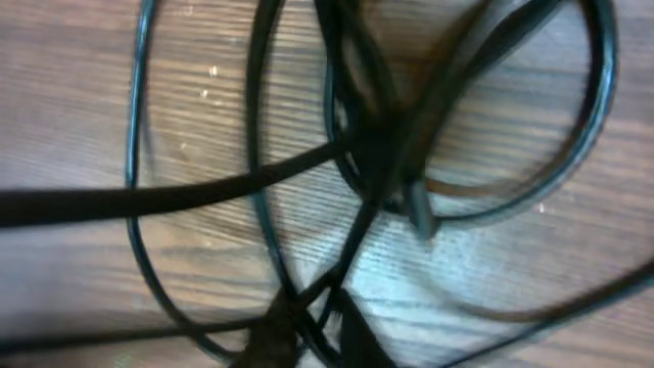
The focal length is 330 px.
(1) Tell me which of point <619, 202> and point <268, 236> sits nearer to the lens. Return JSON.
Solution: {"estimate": "point <619, 202>"}
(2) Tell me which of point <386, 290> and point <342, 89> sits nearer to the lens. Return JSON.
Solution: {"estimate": "point <342, 89>"}
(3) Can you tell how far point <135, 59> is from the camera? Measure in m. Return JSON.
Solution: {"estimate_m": 0.138}
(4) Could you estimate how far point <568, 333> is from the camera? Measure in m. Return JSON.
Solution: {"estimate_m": 0.126}
